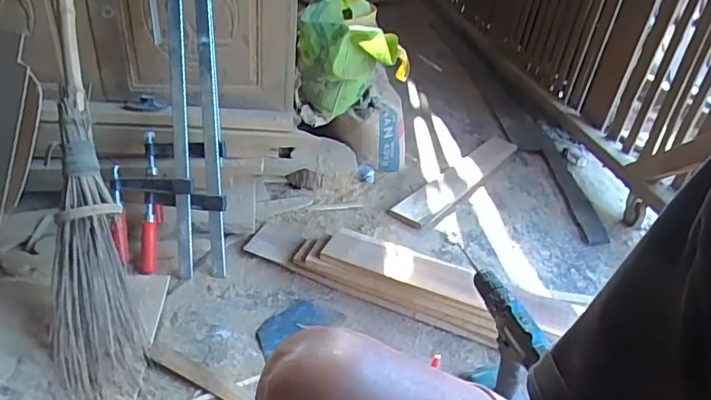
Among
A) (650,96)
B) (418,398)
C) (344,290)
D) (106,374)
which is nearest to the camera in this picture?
(418,398)

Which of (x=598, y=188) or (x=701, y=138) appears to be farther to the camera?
(x=598, y=188)

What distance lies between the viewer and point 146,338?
0.910 metres

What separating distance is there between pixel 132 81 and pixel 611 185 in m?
1.277

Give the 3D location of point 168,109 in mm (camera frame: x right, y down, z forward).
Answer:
(-386, -187, 1076)

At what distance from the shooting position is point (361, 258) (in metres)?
1.052

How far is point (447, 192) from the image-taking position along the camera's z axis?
4.463 feet

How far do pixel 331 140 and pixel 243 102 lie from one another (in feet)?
0.770

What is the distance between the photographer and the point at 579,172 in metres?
1.500

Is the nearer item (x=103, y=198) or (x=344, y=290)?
(x=103, y=198)

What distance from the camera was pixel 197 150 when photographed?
104.6 cm

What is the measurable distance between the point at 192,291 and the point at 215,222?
0.467 ft

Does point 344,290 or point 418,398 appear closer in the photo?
point 418,398

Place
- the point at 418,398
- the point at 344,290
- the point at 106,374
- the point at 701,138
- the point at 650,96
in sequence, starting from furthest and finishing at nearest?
1. the point at 650,96
2. the point at 701,138
3. the point at 344,290
4. the point at 106,374
5. the point at 418,398

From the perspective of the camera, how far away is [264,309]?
100.4 cm

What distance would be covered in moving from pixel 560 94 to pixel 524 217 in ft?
1.927

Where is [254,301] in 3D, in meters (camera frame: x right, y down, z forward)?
(-0.197, 0.197, 1.017)

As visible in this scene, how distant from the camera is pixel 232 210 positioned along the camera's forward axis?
1.150 m

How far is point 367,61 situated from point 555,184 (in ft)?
2.069

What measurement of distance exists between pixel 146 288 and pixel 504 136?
3.663 feet

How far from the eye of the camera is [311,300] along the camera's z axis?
40.35 inches

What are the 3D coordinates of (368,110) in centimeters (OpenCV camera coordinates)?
(3.3, -22.2, 130.2)

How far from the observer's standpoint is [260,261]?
1095 mm
